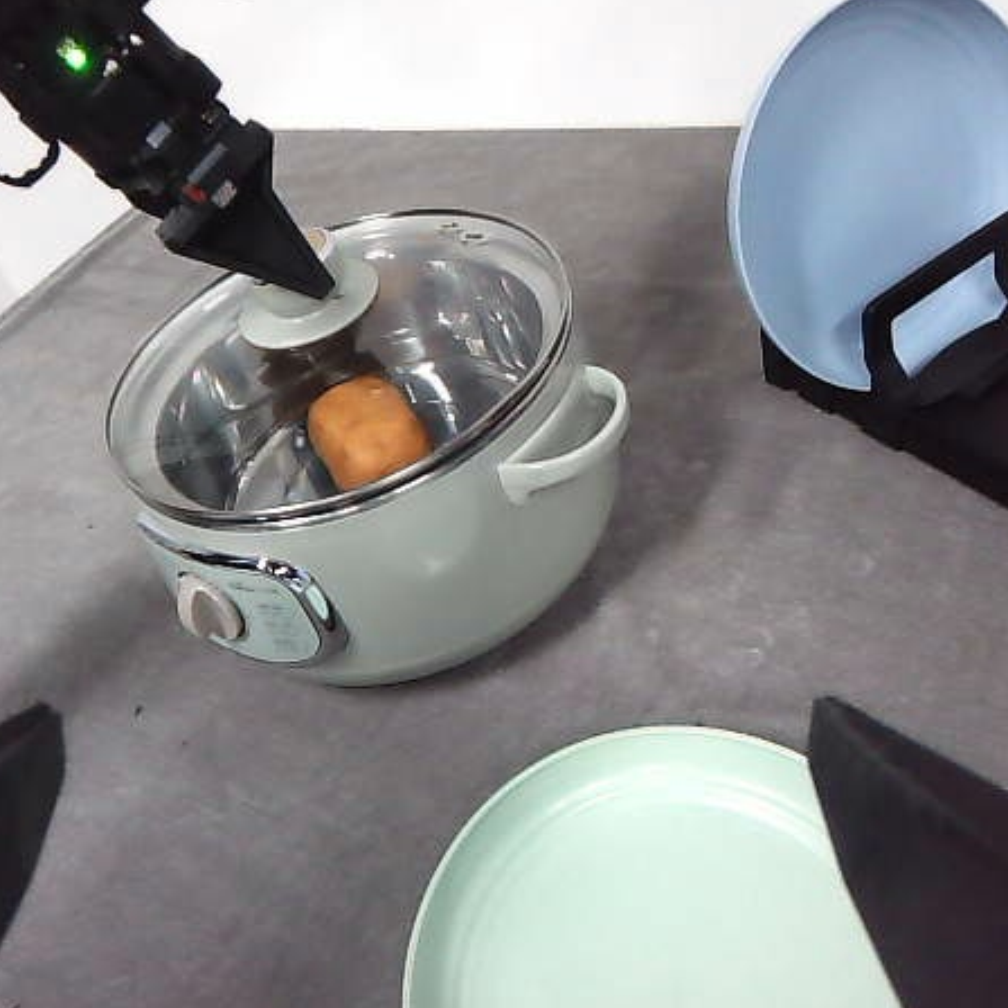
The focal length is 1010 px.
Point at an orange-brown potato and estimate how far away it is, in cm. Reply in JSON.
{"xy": [367, 435], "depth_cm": 51.7}
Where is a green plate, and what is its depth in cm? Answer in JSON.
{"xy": [649, 880], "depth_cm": 40.6}
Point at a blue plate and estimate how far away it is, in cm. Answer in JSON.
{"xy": [894, 131], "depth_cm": 53.7}
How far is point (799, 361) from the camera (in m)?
0.524
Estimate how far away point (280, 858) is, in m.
0.470
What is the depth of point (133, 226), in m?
1.027
